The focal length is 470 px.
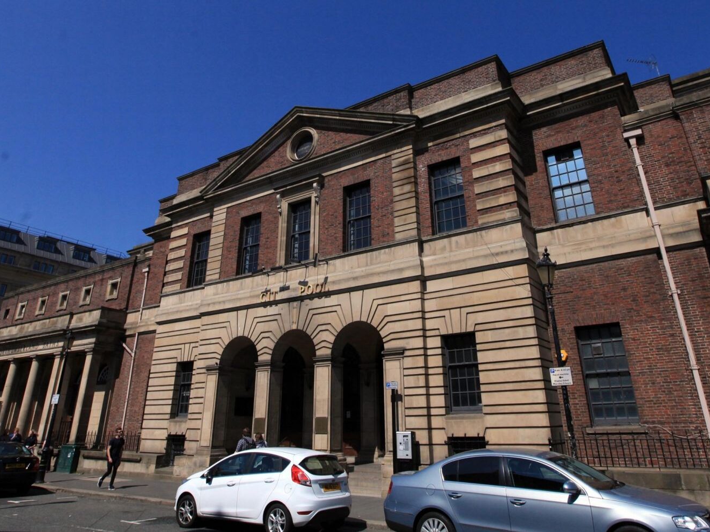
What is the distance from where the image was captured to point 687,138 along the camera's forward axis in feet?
42.5

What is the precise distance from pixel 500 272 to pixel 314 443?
26.5ft

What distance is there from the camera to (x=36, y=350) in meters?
30.1

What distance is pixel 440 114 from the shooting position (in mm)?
16235

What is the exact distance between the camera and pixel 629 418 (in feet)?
39.2

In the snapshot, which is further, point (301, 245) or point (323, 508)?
point (301, 245)

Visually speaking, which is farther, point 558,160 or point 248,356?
point 248,356

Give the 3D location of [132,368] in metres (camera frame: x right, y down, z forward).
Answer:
(-11.24, 5.22, 24.53)

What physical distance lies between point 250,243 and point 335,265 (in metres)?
5.67

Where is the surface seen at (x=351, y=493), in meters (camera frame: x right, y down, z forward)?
(-0.06, 6.78, 13.90)

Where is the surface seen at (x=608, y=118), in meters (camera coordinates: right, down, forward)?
(8.10, -4.71, 14.33)

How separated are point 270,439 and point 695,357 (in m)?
13.4

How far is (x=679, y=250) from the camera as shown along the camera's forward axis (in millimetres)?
12351

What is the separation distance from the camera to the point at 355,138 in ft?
60.5

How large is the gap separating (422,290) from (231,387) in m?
9.31

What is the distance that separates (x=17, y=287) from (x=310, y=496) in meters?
64.6

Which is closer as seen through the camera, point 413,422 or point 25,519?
point 25,519

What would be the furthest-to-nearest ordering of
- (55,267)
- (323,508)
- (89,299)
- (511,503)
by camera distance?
1. (55,267)
2. (89,299)
3. (323,508)
4. (511,503)

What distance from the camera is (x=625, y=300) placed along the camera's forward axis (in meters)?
12.7

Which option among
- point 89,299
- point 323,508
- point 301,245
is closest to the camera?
point 323,508

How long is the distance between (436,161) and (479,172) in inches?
74.5

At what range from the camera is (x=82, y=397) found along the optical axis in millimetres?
25438

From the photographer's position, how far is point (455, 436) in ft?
42.6
